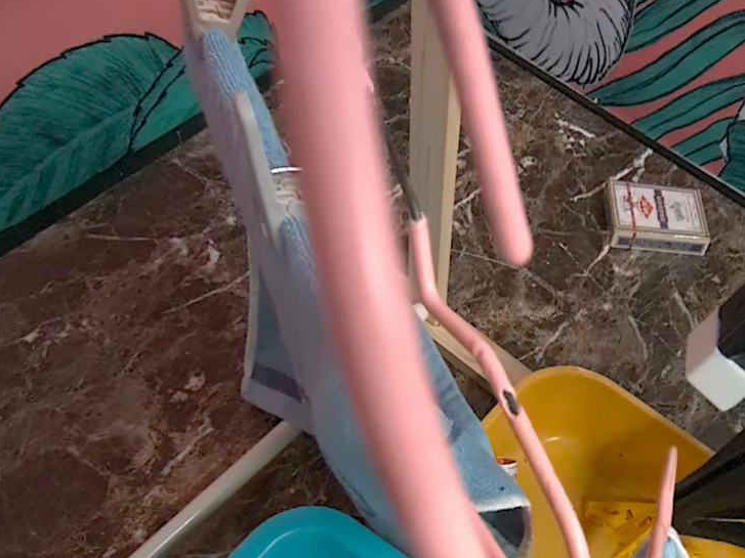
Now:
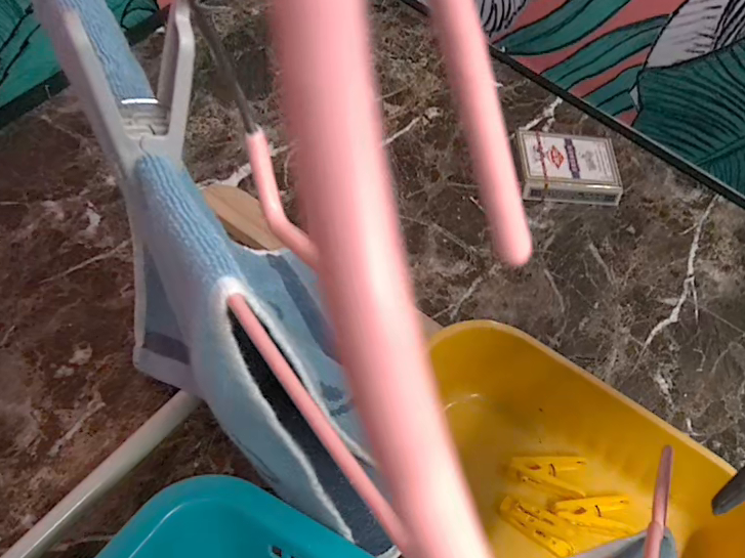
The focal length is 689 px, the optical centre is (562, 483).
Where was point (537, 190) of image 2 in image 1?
[625, 239]
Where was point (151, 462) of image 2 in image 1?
[252, 486]
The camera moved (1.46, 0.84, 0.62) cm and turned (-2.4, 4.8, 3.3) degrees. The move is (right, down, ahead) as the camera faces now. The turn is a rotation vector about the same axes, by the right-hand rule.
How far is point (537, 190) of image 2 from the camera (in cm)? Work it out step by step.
Same point in image 1: (625, 239)
Lens distortion: small, but non-square pixels can throw off triangulation
Depth ≈ 59.3 cm
